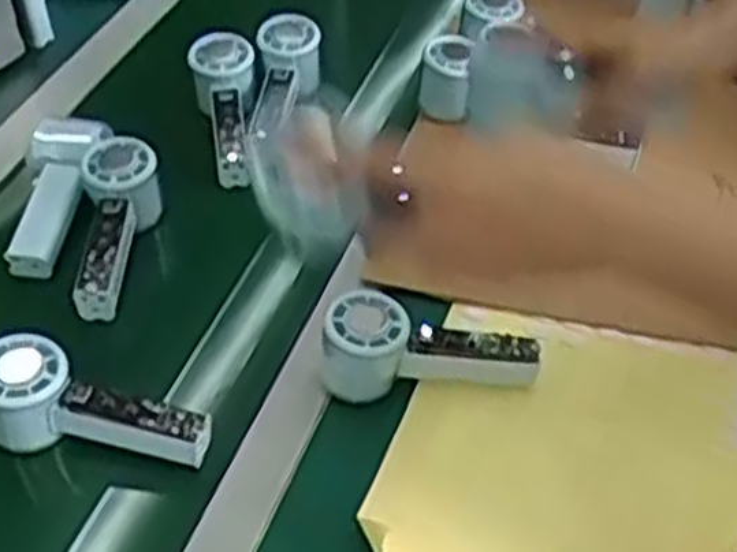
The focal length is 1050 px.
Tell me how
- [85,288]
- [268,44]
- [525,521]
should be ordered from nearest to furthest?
1. [525,521]
2. [85,288]
3. [268,44]

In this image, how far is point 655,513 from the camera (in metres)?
0.66

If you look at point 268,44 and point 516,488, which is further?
point 268,44

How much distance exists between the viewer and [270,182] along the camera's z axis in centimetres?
48.2

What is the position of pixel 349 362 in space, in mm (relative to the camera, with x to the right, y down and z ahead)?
(-13, 59, 709)

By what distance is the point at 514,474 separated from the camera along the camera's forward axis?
0.65 m

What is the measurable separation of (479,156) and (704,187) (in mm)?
192

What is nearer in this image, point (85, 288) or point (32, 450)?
point (32, 450)

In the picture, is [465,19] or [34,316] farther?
[465,19]

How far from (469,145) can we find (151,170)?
0.26m

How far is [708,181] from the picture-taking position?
871 mm

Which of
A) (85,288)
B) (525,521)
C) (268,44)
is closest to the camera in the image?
(525,521)

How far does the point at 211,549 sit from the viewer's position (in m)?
0.76

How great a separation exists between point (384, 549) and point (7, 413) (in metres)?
0.26

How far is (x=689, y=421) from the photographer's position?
77.4 cm

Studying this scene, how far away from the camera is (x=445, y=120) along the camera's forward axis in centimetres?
90.6

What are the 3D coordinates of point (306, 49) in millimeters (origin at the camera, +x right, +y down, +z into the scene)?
(-54, -199, 924)

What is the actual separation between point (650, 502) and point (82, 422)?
0.36 meters

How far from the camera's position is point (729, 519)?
0.66 metres

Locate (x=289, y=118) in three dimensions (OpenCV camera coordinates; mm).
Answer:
(-72, -143, 952)

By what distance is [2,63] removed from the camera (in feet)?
3.16

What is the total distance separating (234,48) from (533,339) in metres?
0.39

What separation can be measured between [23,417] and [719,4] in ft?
2.40
